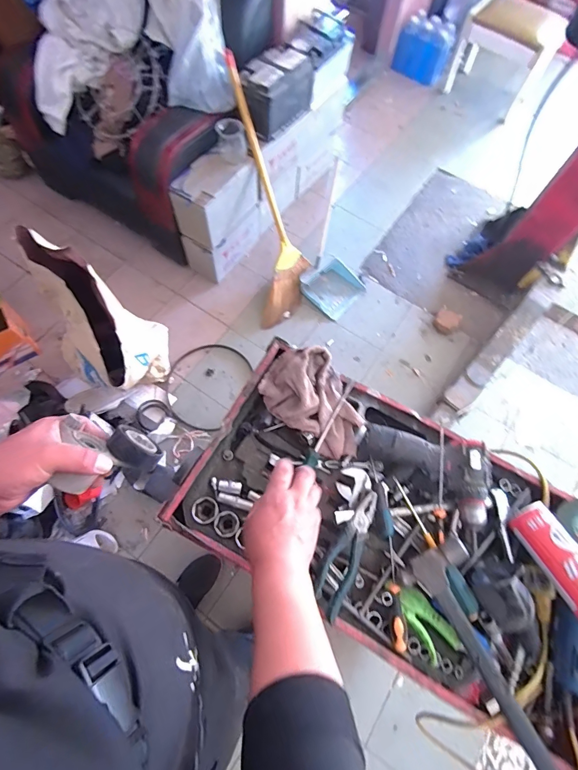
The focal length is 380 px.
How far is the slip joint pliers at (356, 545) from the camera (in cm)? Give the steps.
Opposite edges: (371, 490), (330, 622)
Physical size parallel to the image plane ≈ 21.4 cm
Size in pixels = sqrt((371 - 330)^2 + (622 - 490)^2) = 138 px
Distance from the camera = focal length * physical size / size in pixels = 380 * 21.4 / 138 = 58.9 cm
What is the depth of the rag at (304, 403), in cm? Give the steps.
Opposite edges: (283, 352), (338, 460)
Physical size parallel to the image plane ≈ 21.2 cm
Size in pixels = sqrt((338 - 283)^2 + (460 - 352)^2) = 121 px
Distance from the camera = focal length * physical size / size in pixels = 380 * 21.2 / 121 = 66.6 cm
